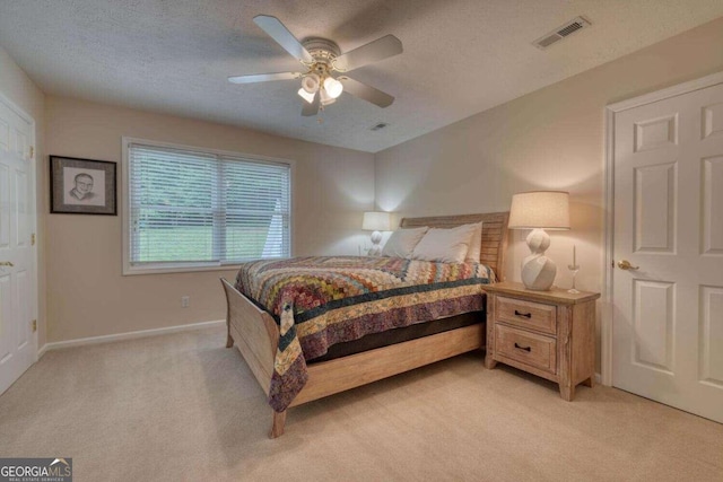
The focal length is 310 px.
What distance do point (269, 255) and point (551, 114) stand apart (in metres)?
3.62

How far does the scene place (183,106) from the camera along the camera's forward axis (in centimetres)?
335

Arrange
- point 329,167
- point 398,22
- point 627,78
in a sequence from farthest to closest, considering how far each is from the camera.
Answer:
point 329,167 → point 627,78 → point 398,22

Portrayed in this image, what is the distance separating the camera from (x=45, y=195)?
3.02 metres

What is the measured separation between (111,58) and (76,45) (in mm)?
204

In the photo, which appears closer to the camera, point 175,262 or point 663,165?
point 663,165

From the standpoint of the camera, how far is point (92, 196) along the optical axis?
325cm

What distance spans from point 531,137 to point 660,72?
0.92 metres

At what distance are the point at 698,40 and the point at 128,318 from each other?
5.42m

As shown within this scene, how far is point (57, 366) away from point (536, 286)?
4094mm

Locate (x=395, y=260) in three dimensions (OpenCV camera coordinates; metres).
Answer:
(0.36, 0.20, 3.26)

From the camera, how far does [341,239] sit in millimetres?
4875

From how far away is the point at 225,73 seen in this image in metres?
2.66

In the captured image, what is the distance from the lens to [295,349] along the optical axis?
5.72ft

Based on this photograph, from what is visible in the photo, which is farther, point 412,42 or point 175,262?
point 175,262

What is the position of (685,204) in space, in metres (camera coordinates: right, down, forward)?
(2.15, -0.24, 2.06)

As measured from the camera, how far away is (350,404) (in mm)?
2121

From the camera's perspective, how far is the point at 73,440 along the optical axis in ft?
5.68

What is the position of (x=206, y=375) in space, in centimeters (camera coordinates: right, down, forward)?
(-129, 111, 257)

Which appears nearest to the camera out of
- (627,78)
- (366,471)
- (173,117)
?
(366,471)

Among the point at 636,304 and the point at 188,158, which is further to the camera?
the point at 188,158

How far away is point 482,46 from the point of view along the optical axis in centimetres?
222

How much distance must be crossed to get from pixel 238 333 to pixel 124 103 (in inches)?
107
